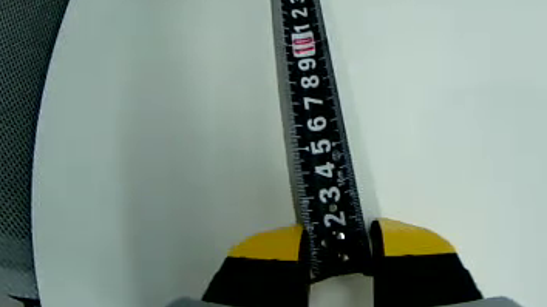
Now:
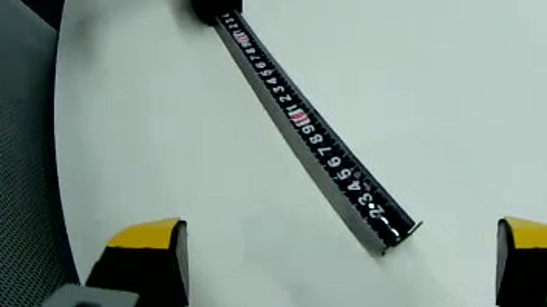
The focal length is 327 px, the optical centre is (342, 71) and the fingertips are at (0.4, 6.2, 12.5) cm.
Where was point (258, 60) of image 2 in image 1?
out of view
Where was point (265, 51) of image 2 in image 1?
out of view
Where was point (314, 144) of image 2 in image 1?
[303, 89]
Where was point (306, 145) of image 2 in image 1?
[291, 88]
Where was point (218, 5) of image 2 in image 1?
out of view
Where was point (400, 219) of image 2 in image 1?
[354, 229]
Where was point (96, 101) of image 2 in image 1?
out of view
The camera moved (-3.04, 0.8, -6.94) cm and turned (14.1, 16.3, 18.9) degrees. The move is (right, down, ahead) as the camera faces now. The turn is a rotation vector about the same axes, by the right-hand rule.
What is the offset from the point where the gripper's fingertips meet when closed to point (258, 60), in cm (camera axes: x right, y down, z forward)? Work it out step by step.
Match in image 1: out of view, so can't triangulate
Depth by eye ≈ 25.1 cm
Right of the camera ≈ -6.6 cm
Down from the camera ≈ -0.8 cm
From the fingertips = (right, down, depth) - fingertips = (-6.6, -0.8, 25.1) - (0.4, 6.2, 12.5) = (-7.0, -7.0, 12.6) cm
Would closing now pinch that exact spot? no
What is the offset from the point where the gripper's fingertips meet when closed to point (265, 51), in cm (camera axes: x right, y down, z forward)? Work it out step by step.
Match in image 1: out of view, so can't triangulate
Depth by eye ≈ 25.8 cm
Right of the camera ≈ -6.3 cm
Down from the camera ≈ -1.6 cm
From the fingertips = (right, down, depth) - fingertips = (-6.3, -1.6, 25.8) - (0.4, 6.2, 12.5) = (-6.7, -7.8, 13.3) cm
Would closing now pinch that exact spot? no
